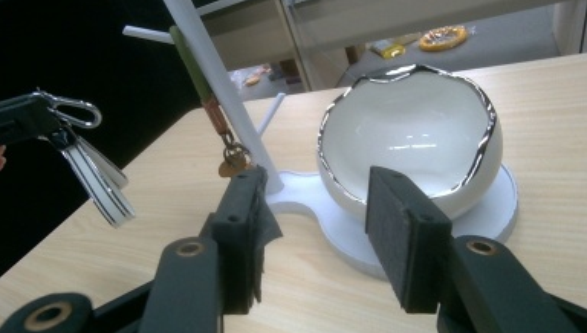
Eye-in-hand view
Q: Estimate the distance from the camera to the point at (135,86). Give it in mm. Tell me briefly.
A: That's 1213 mm.
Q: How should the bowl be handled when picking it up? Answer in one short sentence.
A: Grip it gently and keep it level, as it looks breakable.
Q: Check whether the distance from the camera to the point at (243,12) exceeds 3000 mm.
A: No.
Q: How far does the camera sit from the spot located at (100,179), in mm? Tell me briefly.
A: 257 mm or so.
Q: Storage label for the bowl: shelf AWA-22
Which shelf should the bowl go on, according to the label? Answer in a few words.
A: Shelf AWA-22
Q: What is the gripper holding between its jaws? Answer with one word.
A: Nothing
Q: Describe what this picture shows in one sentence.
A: A black gripper is open in front of a white bowl with a wavy silver rim, which sits on a white stand with pegs on a light wooden table, with keychain-like items nearby.
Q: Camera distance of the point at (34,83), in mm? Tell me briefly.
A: That's 958 mm.
